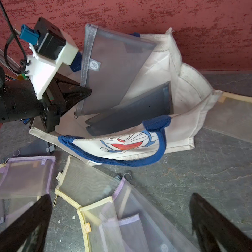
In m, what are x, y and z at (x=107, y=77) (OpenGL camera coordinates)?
(-0.038, 0.089, -0.275)

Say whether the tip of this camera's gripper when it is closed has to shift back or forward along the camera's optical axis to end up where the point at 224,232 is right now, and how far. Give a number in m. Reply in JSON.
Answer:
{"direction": "back", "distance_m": 0.026}

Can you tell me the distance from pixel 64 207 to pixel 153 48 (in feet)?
1.512

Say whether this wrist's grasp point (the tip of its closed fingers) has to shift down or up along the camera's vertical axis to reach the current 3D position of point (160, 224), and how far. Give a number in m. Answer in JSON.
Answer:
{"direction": "down", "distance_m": 0.170}

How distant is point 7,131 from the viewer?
607 mm

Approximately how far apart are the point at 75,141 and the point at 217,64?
0.470 meters

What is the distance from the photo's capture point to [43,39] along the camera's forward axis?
0.511 ft

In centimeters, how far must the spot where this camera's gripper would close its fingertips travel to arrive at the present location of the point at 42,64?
18.5

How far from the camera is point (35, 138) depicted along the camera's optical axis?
1.798ft

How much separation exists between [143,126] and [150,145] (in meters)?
0.143

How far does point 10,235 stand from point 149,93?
0.330 m

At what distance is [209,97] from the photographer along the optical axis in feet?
0.652

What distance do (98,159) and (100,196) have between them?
15.2 centimetres

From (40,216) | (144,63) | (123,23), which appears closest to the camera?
(40,216)

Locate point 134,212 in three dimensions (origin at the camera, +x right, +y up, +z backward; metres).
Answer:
(0.021, -0.206, -0.370)

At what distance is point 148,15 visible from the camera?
14.06 inches

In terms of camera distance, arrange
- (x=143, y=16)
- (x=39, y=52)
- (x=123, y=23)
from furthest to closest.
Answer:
(x=123, y=23) → (x=143, y=16) → (x=39, y=52)

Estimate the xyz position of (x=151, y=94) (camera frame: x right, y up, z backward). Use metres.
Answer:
(0.062, 0.072, -0.348)

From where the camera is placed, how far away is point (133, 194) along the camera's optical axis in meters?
0.384

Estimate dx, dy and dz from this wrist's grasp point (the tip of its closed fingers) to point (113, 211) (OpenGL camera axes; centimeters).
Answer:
(-2.9, -16.3, -28.4)

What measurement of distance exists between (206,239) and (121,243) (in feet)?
1.129

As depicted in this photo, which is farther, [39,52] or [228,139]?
[228,139]

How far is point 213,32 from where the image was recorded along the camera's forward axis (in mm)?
369

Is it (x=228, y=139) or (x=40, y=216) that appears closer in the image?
(x=40, y=216)

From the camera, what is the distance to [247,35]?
36.1 centimetres

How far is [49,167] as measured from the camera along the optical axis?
0.455 meters
